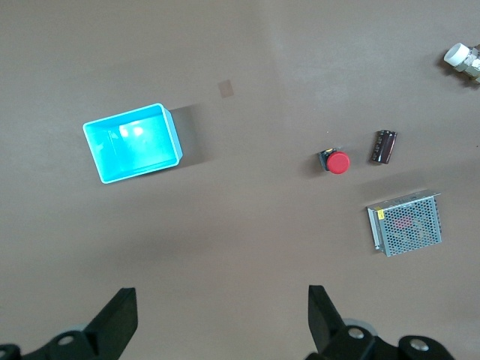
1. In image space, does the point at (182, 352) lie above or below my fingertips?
below
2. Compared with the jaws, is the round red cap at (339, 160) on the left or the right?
right
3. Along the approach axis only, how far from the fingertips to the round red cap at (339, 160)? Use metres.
roughly 0.341 metres
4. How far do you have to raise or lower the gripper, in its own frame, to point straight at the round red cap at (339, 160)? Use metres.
up by 0.071 metres
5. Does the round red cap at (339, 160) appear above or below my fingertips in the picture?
above
